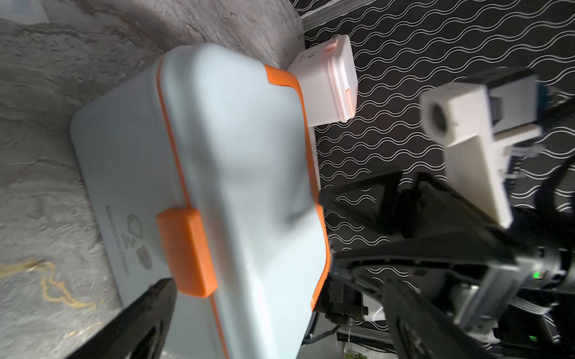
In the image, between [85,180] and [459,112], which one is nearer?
[459,112]

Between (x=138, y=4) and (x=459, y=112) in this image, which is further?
(x=138, y=4)

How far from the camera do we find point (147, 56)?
0.775ft

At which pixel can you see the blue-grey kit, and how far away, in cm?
[244, 152], 13.7 cm

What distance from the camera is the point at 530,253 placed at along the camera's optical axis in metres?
0.12

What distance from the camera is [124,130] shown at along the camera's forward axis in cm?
14.1

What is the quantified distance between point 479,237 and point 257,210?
132 mm

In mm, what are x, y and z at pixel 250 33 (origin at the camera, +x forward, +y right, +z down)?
(435, -76, -282)

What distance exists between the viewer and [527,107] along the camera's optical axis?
13.0 cm

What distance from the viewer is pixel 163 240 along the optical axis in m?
0.13

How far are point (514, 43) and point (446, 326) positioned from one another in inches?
31.46

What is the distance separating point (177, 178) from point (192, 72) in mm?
57

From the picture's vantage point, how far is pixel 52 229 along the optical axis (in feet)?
0.53

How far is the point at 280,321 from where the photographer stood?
0.16 metres

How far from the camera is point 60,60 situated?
0.17 m

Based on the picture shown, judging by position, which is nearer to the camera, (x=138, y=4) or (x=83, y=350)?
(x=83, y=350)

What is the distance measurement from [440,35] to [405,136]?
0.28m

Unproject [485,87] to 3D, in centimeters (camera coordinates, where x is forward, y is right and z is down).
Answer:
(12.7, 11.3, -5.0)
